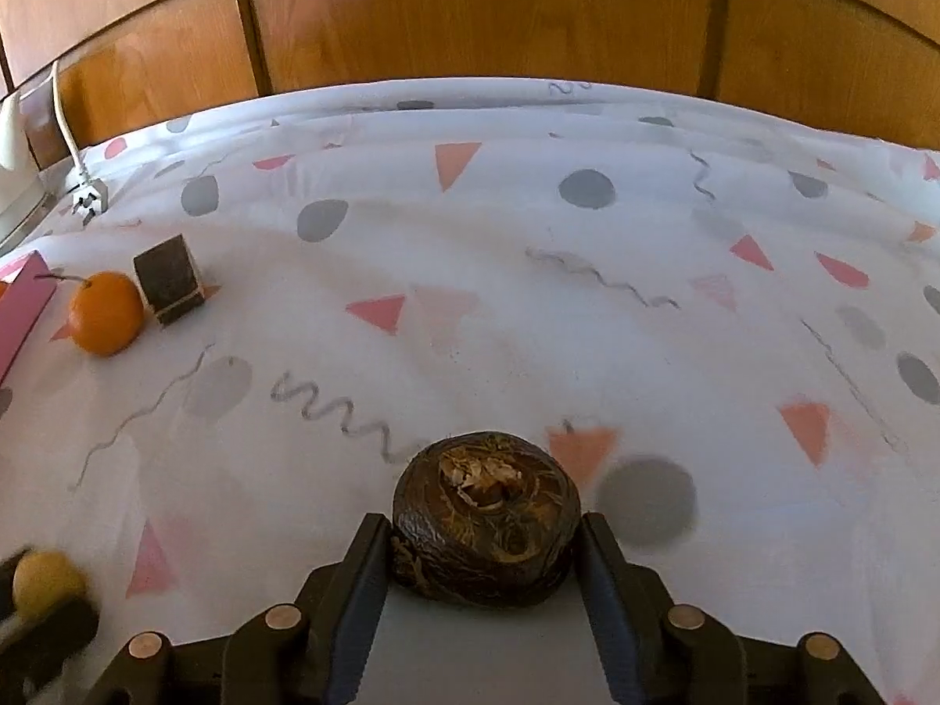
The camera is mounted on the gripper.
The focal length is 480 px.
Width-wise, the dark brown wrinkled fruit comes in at 4.3 cm.
